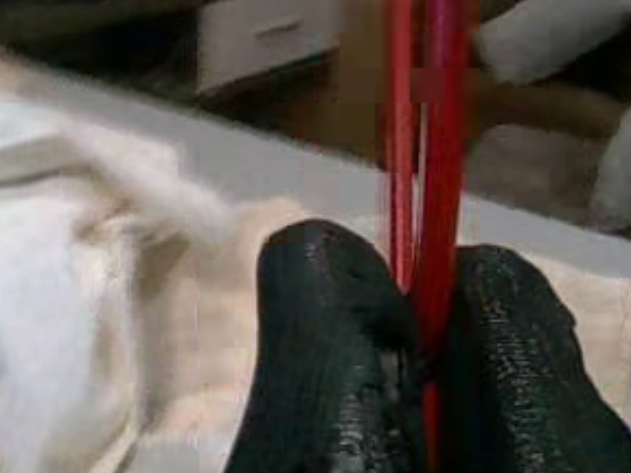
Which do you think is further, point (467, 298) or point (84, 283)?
point (84, 283)

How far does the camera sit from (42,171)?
1.392 feet

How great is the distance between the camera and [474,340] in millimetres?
80

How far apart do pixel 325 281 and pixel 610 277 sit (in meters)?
0.491

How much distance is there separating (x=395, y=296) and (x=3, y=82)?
0.820m

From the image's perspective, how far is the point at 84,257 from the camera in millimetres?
383

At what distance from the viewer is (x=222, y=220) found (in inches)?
18.76

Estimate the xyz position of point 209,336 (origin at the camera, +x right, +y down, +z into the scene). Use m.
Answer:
(-0.054, 0.051, 0.454)

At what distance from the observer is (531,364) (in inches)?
2.97

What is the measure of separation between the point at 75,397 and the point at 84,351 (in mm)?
19

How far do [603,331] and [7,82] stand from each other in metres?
0.601

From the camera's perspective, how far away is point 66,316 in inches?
14.14

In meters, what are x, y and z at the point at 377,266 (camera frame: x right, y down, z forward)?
(0.006, 0.003, 0.087)

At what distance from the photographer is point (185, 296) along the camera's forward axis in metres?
0.467

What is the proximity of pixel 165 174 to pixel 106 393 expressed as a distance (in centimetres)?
13.3

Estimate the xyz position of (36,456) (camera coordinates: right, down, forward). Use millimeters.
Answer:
(-106, 83, 341)

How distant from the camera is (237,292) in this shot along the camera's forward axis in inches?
18.90

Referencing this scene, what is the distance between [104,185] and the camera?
1.415 feet
